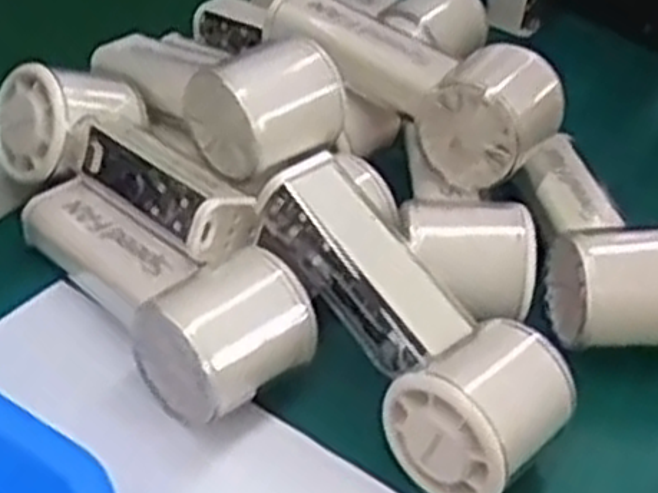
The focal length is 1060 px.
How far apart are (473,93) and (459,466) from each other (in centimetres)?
17.9

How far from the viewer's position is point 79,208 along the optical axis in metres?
0.49

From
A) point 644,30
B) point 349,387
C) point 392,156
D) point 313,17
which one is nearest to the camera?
point 349,387

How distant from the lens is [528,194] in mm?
555

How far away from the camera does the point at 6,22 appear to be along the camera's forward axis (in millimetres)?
1329

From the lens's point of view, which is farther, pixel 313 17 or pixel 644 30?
pixel 644 30

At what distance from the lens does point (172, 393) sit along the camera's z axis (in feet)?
1.46

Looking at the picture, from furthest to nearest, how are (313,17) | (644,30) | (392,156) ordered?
(644,30), (392,156), (313,17)

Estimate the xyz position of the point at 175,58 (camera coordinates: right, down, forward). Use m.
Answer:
(-0.082, -0.101, 0.563)

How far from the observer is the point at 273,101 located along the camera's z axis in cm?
52.4

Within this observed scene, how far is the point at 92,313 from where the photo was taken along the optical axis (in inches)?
18.61

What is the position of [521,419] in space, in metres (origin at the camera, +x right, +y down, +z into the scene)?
(0.076, 0.068, 0.420)

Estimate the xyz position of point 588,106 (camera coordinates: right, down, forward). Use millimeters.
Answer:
(180, -97, 736)

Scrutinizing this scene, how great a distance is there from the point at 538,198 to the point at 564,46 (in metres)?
0.24

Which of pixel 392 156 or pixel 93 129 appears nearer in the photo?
pixel 93 129

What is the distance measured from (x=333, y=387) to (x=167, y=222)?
0.342ft

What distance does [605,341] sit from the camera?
48.9cm

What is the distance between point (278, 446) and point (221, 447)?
0.02 metres

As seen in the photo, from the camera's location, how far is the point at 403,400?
413 millimetres

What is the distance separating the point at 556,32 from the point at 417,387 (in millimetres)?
420

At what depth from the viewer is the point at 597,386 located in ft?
1.57

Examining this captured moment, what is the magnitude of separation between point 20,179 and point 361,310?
19.3cm
